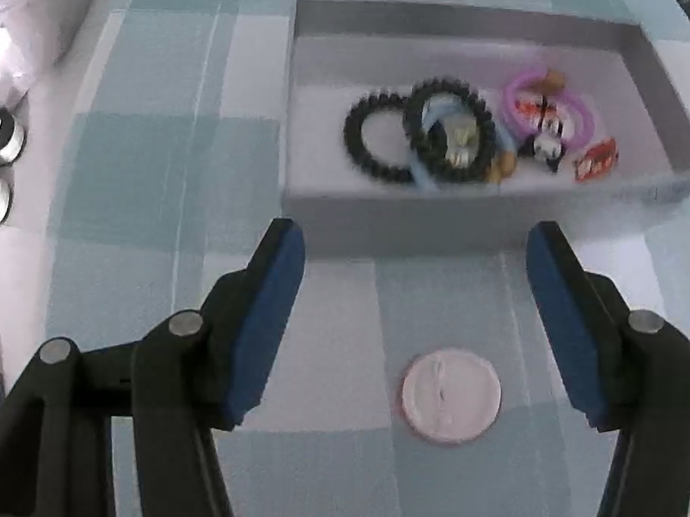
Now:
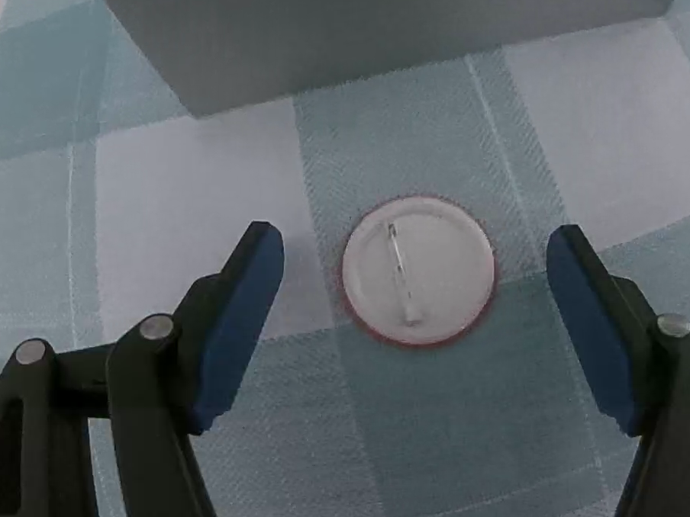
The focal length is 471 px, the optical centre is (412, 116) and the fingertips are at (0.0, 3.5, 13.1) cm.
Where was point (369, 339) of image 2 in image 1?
[413, 436]
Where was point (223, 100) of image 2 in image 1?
[320, 255]
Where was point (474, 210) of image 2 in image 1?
[493, 362]
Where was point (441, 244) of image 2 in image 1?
[469, 380]
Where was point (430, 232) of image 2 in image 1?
[463, 372]
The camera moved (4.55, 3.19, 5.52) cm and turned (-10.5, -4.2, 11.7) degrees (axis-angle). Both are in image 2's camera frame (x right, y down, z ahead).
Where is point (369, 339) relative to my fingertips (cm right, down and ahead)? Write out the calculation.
Match in image 1: (413, 436)
Lens distortion: too large to triangulate
Estimated depth ≈ 11.3 cm
Right of the camera ≈ -1.1 cm
Down from the camera ≈ 5.8 cm
Offset = (right, down, depth) − fingertips = (-1.1, 5.8, 11.3) − (0.0, 3.5, 13.1) = (-1.1, 2.3, -1.8) cm
Would the fingertips close on that exact spot? no
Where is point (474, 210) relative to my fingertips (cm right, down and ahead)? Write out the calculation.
Match in image 1: (493, 362)
Lens distortion: too large to triangulate
Estimated depth ≈ 13.0 cm
Right of the camera = (x − centre x) × depth ÷ focal length = (474 − 412) × 13.0 ÷ 471 = 1.7 cm
Down from the camera = (y − centre y) × depth ÷ focal length = (210 − 116) × 13.0 ÷ 471 = 2.6 cm
Offset = (right, down, depth) − fingertips = (1.7, 2.6, 13.0) − (0.0, 3.5, 13.1) = (1.7, -0.9, -0.1) cm
Would the fingertips close on that exact spot? yes
